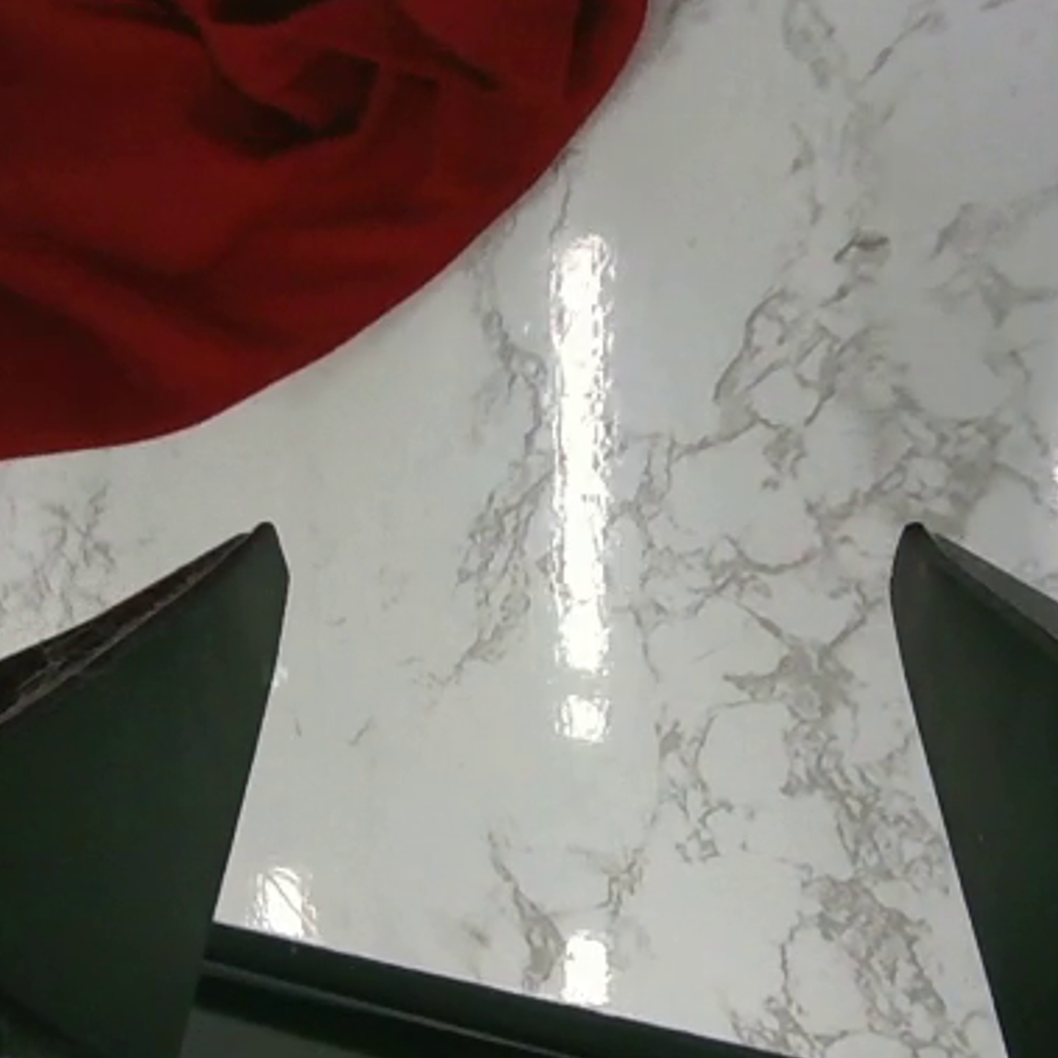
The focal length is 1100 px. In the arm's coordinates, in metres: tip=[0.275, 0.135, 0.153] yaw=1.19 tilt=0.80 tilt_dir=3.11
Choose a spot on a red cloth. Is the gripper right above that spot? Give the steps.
Red cloth: pixel (135, 54)
Going straight down, the gripper lands at: (770, 422)
Error right in the picture ~ -0.166 m
Error up in the picture ~ 0.096 m
Picture right, in the arm's axes = (cos(yaw), sin(yaw)) = (cos(1.19), sin(1.19)) = (0.372, 0.928)
Picture up, in the arm's axes = (-sin(yaw), cos(yaw)) = (-0.928, 0.372)
Move = error right * picture right + error up * picture up = -0.166 * (0.372, 0.928) + 0.096 * (-0.928, 0.372) = (-0.151, -0.118) m
New position = tip + move = (0.275, 0.135) + (-0.151, -0.118) = (0.124, 0.017) m
Distance to move = sqrt((-0.151)**2 + (-0.118)**2) = 0.192 m
Lined up (within 0.02 m)? 0.192 >= 0.02, so no
